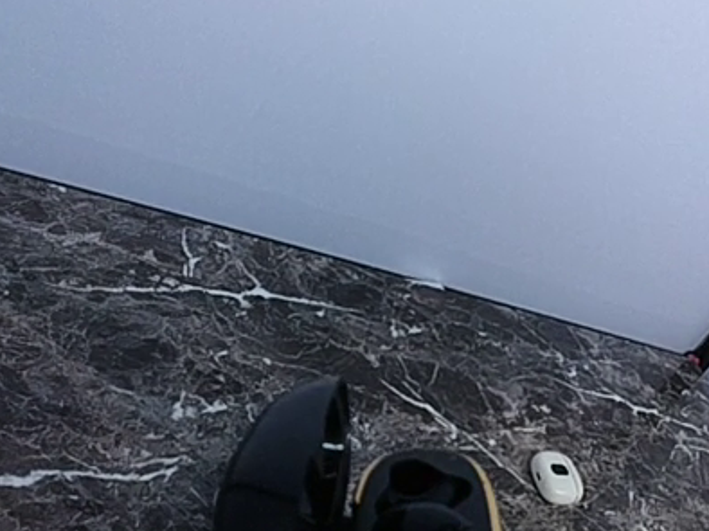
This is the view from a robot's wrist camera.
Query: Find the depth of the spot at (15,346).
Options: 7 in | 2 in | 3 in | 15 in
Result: 15 in
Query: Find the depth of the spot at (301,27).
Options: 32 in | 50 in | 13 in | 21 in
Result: 21 in
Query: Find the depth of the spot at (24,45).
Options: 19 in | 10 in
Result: 19 in
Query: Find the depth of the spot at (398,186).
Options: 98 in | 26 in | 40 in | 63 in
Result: 26 in
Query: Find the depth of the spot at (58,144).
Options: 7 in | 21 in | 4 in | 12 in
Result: 21 in
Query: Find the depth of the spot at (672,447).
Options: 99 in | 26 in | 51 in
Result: 26 in
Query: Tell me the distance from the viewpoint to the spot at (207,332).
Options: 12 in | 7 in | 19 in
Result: 19 in
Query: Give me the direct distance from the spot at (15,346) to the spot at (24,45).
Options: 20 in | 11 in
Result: 11 in
